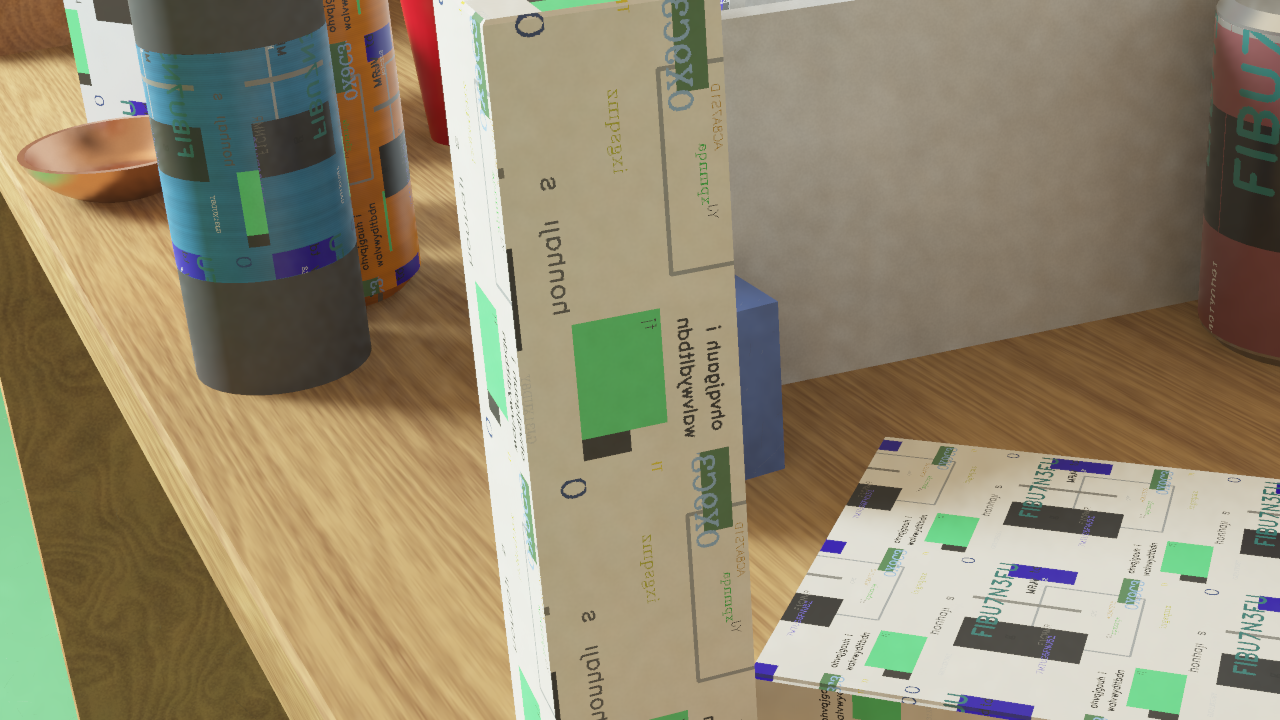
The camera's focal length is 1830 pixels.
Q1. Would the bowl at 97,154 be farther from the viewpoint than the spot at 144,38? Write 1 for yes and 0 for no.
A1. 1

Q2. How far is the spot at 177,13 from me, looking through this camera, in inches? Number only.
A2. 21.8

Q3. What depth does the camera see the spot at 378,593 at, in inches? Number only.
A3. 19.0

